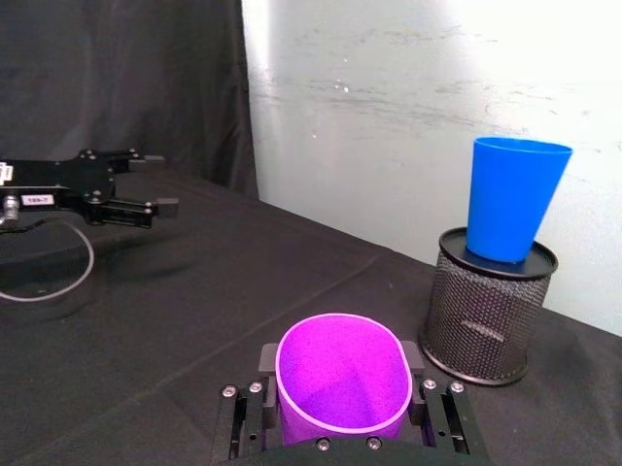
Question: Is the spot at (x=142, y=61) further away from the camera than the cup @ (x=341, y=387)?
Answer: yes

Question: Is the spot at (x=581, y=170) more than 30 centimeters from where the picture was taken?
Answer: yes

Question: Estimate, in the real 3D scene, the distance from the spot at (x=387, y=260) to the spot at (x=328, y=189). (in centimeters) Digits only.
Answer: 49.1

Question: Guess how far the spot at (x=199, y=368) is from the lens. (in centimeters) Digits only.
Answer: 29.4

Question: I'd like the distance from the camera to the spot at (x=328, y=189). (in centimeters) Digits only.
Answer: 94.7

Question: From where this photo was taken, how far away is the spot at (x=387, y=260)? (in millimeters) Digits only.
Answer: 480

